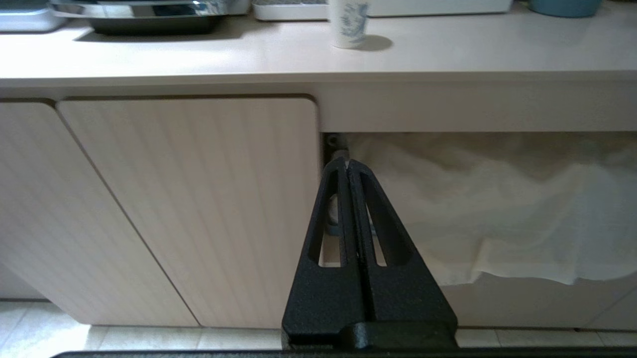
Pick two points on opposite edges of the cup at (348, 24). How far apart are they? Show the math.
True span ≈ 5.5 cm
Edges: (330, 24), (366, 24)
Span in pixels = 366 − 330 = 36 px
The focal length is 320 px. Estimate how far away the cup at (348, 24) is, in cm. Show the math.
Depth = focal length × true span / span in pixels = 320 × 5.5 / 36 = 48.9 cm
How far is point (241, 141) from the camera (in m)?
0.534
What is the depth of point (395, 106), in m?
0.495
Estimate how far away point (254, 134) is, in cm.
52.4
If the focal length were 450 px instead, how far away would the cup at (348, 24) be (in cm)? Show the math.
Depth = focal length × true span / span in pixels = 450 × 5.5 / 36 = 68.8 cm
